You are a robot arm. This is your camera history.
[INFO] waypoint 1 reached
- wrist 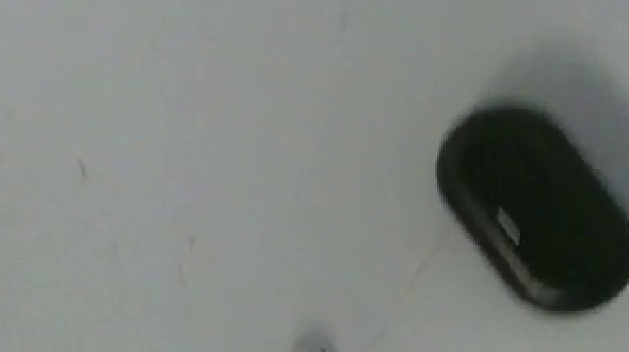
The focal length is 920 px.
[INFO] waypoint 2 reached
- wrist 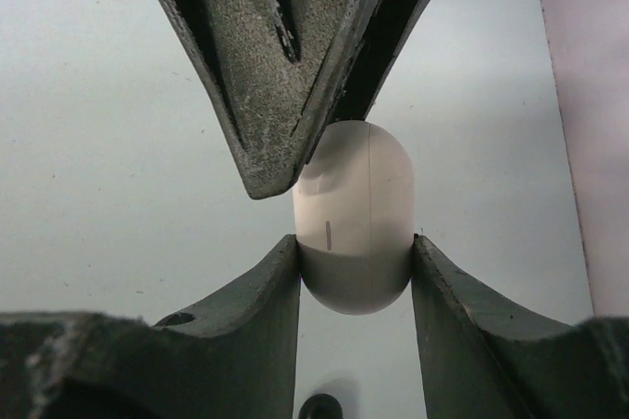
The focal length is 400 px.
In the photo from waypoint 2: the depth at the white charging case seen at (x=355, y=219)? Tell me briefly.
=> It's 12.4 cm away.
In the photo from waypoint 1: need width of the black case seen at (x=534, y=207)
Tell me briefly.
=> Around 3.8 cm, I'd say.
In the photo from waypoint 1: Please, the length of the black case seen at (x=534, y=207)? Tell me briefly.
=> About 6.5 cm.
